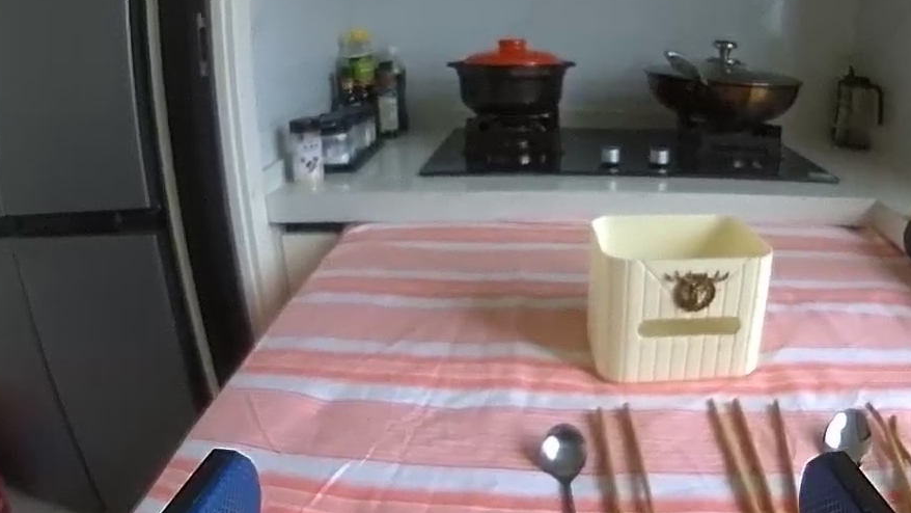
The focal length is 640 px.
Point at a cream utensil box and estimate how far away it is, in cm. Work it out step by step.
Location: (680, 286)
Endpoints: (588, 298), (766, 298)
Apparent span = 766 − 588 = 178 px
True span ≈ 16.6 cm
Depth = focal length × true span ÷ apparent span = 640 × 16.6 ÷ 178 = 59.7 cm
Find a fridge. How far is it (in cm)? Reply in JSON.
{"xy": [17, 0], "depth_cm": 81.8}
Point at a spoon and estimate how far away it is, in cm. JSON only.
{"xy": [564, 446], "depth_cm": 49.9}
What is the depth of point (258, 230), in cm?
99.0
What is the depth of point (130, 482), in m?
1.206
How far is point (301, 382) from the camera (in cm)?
58.8
